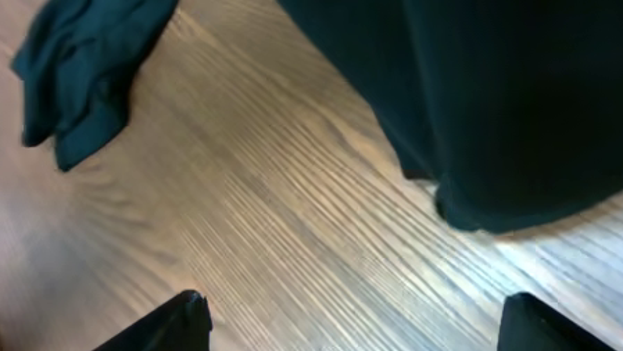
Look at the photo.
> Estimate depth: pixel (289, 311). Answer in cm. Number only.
30.8
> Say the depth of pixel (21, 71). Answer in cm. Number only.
50.7
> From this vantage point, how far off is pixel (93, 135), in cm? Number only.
44.7
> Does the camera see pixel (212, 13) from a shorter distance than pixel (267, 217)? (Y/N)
N
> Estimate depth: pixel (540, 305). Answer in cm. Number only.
8.1
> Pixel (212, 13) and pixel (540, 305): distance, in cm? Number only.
40.0
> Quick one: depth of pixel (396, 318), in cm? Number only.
26.9
